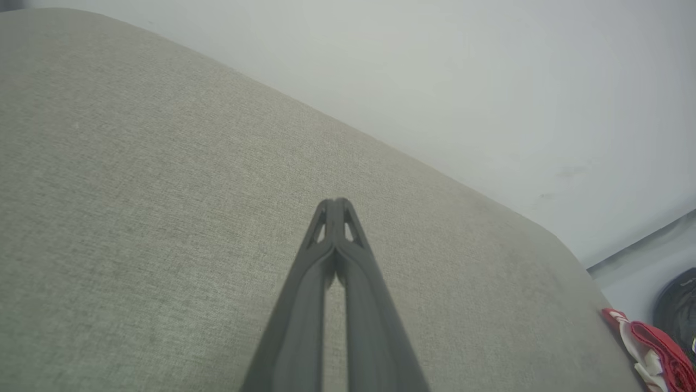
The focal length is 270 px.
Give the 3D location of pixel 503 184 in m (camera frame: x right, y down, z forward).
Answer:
(0.466, -0.004, 0.779)

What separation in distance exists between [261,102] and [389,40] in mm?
332

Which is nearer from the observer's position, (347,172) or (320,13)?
(347,172)

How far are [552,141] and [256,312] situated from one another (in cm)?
81.6

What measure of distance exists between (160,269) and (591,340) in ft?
1.771

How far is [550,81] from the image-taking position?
59.3 centimetres

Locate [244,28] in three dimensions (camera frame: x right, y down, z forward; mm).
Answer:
(-211, -329, 546)

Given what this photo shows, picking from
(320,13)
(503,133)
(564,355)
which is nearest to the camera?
(564,355)

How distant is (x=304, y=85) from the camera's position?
2.021ft

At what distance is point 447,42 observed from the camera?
552 mm

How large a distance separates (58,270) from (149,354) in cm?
7.0

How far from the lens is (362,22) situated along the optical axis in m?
0.533

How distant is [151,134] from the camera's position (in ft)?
0.765

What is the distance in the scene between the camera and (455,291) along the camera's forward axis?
285 mm

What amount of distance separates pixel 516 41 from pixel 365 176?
48.0cm

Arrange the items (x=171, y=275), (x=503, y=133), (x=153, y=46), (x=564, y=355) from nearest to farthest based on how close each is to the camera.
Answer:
(x=171, y=275) → (x=564, y=355) → (x=153, y=46) → (x=503, y=133)

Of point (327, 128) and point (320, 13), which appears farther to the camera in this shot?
point (320, 13)

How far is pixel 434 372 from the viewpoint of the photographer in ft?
0.701

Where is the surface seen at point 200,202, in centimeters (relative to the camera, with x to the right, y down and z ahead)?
(-11.6, 1.3, 21.0)

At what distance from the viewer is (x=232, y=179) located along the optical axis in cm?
24.3

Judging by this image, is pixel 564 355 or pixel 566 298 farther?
pixel 566 298

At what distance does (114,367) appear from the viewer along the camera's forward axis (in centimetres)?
12.7
